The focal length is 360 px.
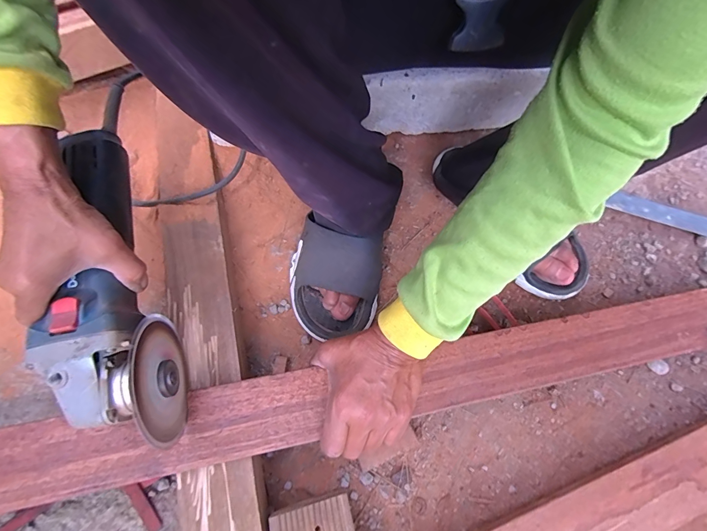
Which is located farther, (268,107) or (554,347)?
(554,347)

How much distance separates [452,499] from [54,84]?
497 millimetres

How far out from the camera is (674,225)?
1.657 ft

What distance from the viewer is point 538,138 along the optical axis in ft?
0.74

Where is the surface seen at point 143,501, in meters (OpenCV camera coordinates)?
(-0.201, 0.226, 0.342)

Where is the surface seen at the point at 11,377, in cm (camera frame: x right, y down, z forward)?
(-36.0, 11.8, 37.6)

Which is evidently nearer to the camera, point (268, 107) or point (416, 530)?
point (268, 107)

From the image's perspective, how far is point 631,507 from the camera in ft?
1.11

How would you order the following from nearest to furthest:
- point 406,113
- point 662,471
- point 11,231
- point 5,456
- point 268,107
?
point 268,107 → point 11,231 → point 5,456 → point 662,471 → point 406,113

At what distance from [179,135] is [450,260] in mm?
396

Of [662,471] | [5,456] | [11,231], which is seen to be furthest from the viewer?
[662,471]

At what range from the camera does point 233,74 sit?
0.556 ft

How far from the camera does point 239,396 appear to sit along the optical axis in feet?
1.09

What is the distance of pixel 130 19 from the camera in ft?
0.46

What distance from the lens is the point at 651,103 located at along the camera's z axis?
0.19 meters

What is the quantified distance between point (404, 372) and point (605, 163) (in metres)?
0.22

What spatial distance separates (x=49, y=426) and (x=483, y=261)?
0.39 metres

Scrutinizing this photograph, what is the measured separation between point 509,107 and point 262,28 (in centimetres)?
47.4

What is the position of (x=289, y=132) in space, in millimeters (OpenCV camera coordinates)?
(-38, -79, 213)

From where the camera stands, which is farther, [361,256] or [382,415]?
[361,256]

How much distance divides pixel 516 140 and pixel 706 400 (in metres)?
0.41

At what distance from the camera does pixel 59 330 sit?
26.2 cm

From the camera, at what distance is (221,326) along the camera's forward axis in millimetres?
370
